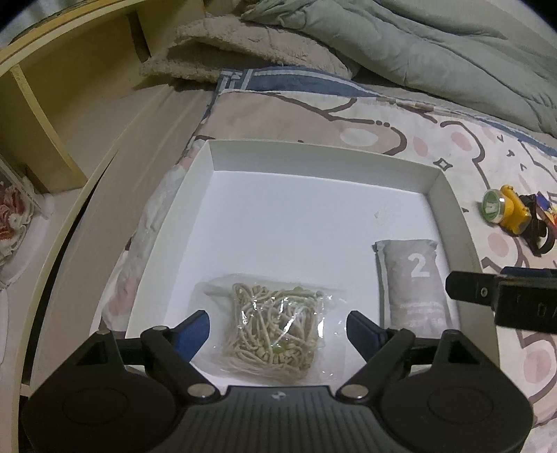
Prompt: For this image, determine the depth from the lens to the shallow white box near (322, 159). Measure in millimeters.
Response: Around 299 mm.

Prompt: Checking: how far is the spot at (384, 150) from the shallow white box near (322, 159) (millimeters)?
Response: Around 135 mm.

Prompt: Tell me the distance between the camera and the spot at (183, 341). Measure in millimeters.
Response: Around 105 mm.

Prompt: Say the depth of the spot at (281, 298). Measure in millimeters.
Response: Around 200 mm.

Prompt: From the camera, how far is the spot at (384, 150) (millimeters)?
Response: Around 359 mm.

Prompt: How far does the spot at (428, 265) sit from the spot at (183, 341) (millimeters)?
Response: Around 236 mm.

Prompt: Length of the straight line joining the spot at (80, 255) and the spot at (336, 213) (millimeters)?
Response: Around 329 mm.

